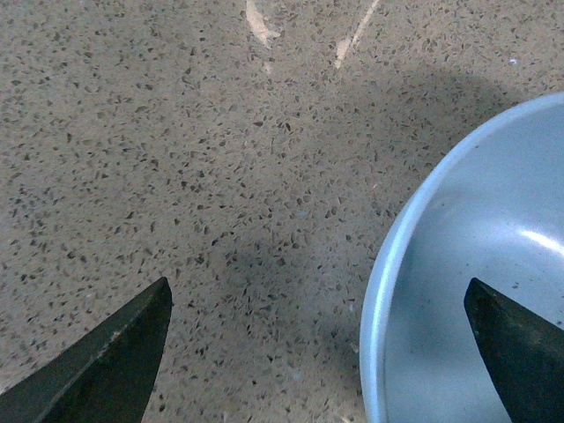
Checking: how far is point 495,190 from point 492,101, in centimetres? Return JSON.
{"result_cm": 5.2}
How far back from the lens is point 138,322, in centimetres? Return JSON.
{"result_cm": 8.0}
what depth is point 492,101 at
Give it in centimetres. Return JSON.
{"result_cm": 15.1}
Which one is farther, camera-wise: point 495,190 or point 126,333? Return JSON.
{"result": "point 495,190"}
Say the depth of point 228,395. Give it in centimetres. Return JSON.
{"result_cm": 11.8}
